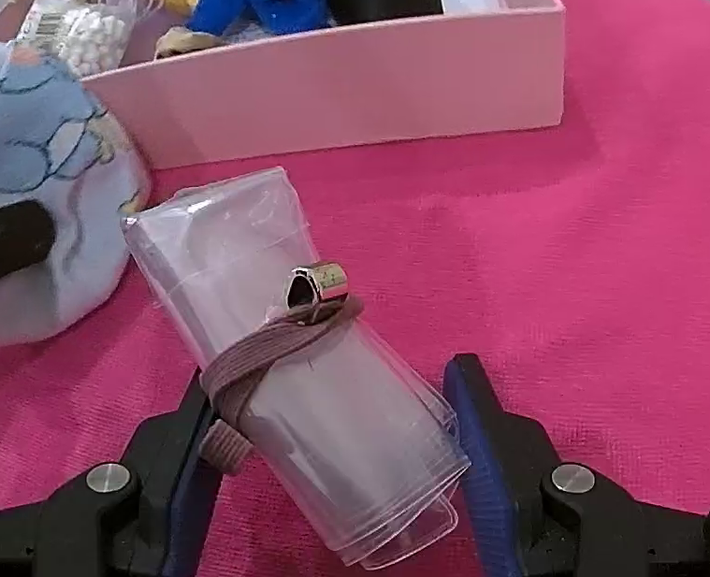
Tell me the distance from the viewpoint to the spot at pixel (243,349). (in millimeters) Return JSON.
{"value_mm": 99}
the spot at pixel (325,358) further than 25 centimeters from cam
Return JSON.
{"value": false}
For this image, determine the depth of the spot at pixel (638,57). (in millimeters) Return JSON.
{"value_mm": 203}
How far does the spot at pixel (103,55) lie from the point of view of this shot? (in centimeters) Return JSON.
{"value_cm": 21.6}
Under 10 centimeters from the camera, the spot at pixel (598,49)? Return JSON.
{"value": false}
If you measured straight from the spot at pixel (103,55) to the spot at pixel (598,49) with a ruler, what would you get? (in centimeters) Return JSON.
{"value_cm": 21.1}
